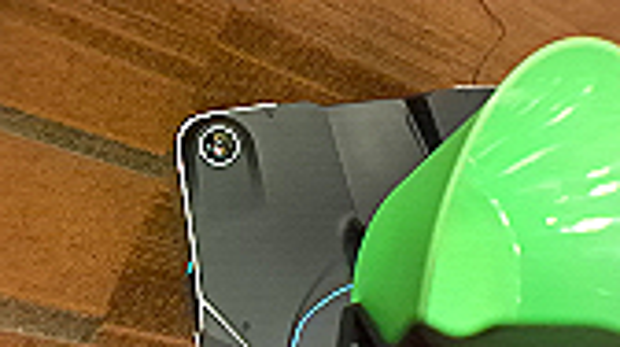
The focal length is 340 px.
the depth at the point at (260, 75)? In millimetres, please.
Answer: 806 millimetres
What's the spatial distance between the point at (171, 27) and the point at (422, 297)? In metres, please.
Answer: 0.815 metres
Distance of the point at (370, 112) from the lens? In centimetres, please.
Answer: 57.1 centimetres
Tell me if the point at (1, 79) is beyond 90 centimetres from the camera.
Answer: no
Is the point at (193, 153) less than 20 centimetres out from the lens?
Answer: no
